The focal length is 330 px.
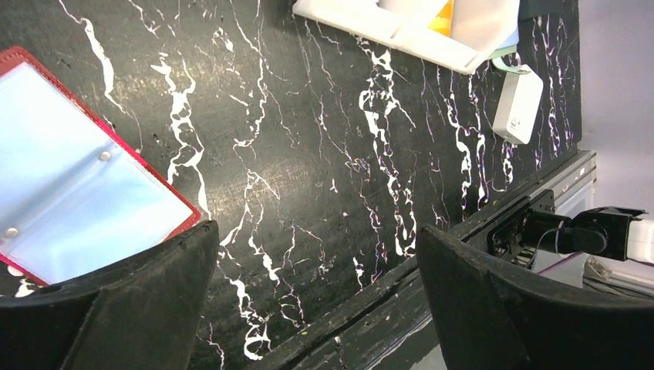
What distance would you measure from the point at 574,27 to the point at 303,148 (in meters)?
0.60

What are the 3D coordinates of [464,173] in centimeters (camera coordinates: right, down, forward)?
(20.1, -2.1, 46.5)

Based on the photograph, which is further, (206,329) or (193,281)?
(206,329)

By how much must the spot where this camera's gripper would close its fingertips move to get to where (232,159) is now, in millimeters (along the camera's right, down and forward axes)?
(-73, -43, 137)

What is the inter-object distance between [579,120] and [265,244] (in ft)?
2.23

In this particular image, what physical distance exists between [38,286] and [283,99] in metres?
0.23

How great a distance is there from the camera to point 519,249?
0.56 m

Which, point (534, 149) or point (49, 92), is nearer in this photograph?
point (49, 92)

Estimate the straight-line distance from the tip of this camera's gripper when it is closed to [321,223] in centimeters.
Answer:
19.6

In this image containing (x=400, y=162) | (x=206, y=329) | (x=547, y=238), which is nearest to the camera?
(x=206, y=329)

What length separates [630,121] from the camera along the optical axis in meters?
0.62

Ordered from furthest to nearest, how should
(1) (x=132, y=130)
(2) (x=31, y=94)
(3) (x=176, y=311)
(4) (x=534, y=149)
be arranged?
(4) (x=534, y=149) > (1) (x=132, y=130) > (2) (x=31, y=94) > (3) (x=176, y=311)

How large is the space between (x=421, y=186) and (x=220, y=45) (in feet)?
0.92

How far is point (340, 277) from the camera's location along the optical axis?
367 mm

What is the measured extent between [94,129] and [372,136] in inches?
10.03

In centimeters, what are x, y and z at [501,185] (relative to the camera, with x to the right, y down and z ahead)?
(28.5, -0.4, 52.3)

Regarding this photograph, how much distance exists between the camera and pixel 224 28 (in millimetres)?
269

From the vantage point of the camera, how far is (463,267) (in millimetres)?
100

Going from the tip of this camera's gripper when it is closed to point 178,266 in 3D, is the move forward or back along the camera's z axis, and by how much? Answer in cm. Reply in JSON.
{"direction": "back", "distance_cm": 4.1}

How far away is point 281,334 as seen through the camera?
333 millimetres

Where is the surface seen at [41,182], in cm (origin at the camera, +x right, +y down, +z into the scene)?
(-18.1, -0.4, 21.3)

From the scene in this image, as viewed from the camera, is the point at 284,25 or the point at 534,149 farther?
the point at 534,149

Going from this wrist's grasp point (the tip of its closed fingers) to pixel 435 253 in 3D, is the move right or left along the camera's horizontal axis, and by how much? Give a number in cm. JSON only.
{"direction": "right", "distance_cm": 4.5}

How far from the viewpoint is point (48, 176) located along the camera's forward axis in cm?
21.5

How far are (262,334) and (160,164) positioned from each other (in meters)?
0.19

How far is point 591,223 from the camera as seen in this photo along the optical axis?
0.46 metres

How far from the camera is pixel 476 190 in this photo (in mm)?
486
